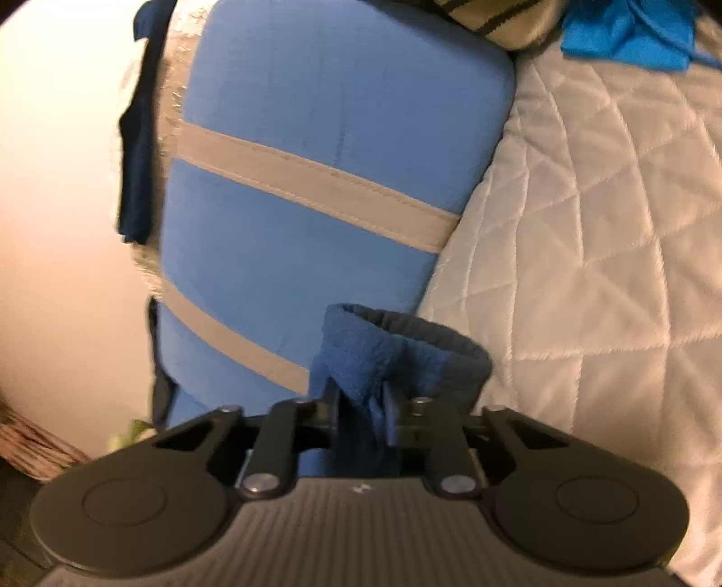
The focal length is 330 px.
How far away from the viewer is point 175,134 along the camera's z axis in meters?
0.393

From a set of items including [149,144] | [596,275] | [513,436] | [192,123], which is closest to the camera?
[513,436]

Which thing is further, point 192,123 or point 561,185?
point 192,123

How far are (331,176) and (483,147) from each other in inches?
5.19

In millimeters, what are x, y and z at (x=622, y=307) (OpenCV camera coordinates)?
(111, 0, 111)

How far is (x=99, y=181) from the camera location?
0.581m

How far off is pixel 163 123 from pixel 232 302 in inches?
11.92

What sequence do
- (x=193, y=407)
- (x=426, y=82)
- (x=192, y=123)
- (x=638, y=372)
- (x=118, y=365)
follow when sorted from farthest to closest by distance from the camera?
(x=118, y=365)
(x=193, y=407)
(x=192, y=123)
(x=426, y=82)
(x=638, y=372)

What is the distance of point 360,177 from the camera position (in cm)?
27.0

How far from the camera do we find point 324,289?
12.93 inches

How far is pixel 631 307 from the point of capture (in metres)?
0.106

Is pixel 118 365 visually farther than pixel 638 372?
Yes

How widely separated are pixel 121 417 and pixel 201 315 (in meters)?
1.073

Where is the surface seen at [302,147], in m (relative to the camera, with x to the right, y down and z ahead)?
(-0.049, -0.138, 0.265)

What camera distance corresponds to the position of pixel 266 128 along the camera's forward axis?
263mm

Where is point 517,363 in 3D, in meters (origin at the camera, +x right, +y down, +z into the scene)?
(0.085, 0.030, 0.165)

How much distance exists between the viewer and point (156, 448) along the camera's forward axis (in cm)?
6.1

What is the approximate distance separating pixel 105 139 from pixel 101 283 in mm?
395

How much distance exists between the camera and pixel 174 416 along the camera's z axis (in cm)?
56.7

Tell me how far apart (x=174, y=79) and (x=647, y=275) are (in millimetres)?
552

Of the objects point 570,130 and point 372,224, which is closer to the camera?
point 570,130

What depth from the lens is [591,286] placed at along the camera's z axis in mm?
130

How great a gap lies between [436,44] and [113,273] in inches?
34.81
